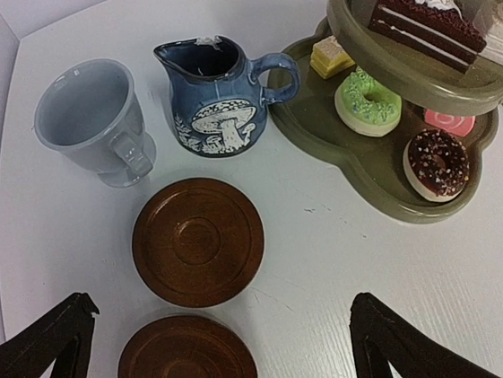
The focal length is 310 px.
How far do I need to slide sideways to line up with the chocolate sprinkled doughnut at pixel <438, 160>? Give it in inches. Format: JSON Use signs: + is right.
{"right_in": 7.5}

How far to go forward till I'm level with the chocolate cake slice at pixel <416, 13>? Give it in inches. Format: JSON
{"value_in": 3.9}

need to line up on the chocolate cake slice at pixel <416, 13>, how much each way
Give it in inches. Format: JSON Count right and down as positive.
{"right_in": 4.3, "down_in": -4.1}

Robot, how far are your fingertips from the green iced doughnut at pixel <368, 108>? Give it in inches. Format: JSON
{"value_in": 8.9}

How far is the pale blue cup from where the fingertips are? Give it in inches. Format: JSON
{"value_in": 8.5}

